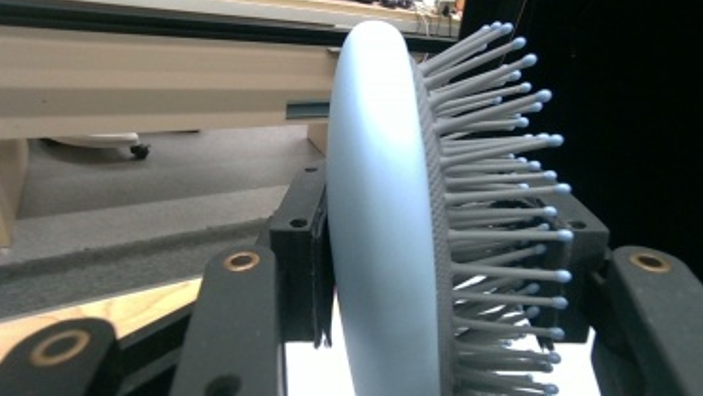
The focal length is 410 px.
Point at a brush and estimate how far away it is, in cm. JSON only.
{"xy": [470, 264], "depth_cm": 8.4}
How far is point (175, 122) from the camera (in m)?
1.228
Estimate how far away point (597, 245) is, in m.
0.082
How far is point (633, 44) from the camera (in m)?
1.123
